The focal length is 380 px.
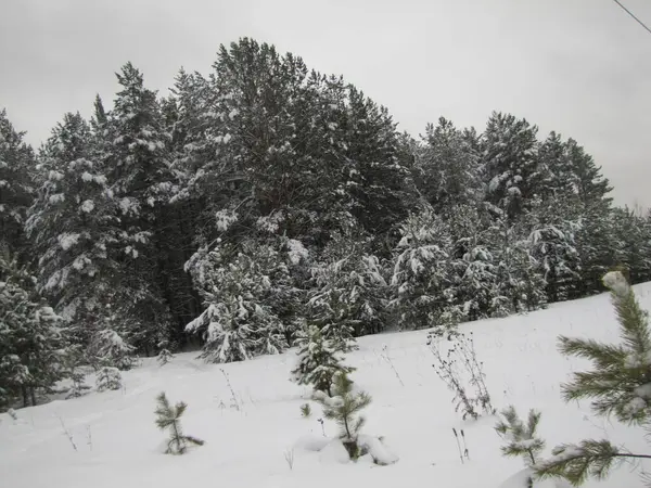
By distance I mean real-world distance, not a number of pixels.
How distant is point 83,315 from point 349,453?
17656mm

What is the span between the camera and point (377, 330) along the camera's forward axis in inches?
725

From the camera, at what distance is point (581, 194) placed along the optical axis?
115 feet

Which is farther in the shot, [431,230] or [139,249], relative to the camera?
[139,249]

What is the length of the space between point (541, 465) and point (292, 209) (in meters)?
16.8

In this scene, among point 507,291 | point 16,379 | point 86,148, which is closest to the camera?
point 16,379

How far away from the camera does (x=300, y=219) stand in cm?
1864

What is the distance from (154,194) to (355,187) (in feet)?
35.9

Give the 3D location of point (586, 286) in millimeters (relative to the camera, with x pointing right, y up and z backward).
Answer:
(14028, -2304, -20406)

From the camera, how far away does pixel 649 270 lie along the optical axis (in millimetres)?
22359

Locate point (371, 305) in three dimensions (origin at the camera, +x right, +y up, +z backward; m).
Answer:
(2.00, -2.66, -16.48)

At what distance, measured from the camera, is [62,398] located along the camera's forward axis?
1050 cm

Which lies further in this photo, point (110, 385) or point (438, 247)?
point (438, 247)

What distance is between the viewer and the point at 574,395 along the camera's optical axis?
183 centimetres

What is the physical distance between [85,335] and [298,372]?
15.7m

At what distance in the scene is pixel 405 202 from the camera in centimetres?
2508

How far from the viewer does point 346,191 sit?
21.4m

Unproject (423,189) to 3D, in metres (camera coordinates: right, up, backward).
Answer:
(7.76, 4.33, -30.00)

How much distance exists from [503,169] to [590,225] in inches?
581

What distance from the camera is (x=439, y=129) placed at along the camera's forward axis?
28.3 metres

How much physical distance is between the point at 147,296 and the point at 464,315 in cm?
1482

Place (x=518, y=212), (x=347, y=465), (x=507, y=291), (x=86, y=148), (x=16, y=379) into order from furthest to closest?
(x=518, y=212), (x=86, y=148), (x=507, y=291), (x=16, y=379), (x=347, y=465)

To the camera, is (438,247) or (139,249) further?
(139,249)
